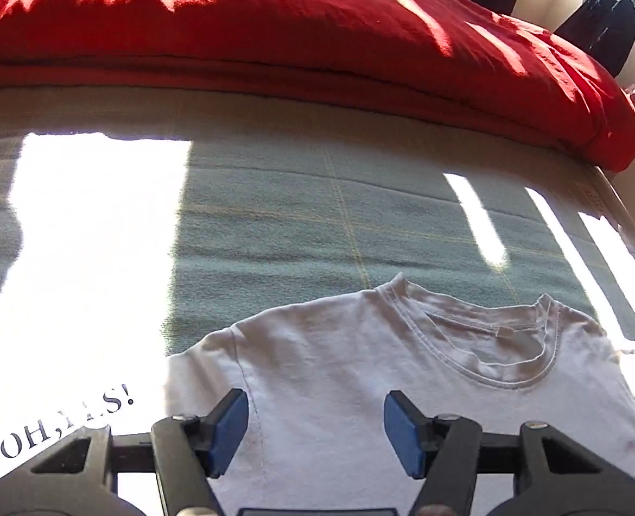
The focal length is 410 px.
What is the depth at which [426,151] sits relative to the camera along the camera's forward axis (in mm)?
484

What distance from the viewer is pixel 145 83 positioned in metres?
0.409

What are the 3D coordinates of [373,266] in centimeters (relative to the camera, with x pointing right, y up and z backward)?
(4.5, -0.7, -32.8)

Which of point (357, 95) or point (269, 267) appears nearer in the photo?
point (269, 267)

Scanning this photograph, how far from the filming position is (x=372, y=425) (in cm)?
23.2

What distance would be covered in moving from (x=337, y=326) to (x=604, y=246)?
51.0 cm

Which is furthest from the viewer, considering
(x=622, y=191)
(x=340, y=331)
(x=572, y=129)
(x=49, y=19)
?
(x=622, y=191)

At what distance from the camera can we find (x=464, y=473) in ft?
0.225

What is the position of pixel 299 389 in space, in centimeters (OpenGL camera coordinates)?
(-1.1, -7.9, -23.6)

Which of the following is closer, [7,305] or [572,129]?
[7,305]

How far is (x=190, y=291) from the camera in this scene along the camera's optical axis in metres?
0.263

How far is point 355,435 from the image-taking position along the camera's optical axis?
224mm

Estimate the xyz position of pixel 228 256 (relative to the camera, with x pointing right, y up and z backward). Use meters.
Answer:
(-0.066, 0.002, -0.294)

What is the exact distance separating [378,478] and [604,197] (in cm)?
76.7

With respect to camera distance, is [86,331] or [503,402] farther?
[503,402]

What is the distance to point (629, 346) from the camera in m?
0.353

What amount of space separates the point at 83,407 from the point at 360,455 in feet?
0.538

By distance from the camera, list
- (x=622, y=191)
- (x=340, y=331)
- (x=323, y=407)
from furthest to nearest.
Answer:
(x=622, y=191), (x=340, y=331), (x=323, y=407)

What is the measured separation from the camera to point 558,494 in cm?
5.4

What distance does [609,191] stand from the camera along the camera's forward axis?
0.726 metres

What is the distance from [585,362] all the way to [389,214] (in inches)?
9.65

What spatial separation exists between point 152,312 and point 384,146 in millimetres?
327

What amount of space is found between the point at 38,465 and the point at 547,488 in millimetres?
104
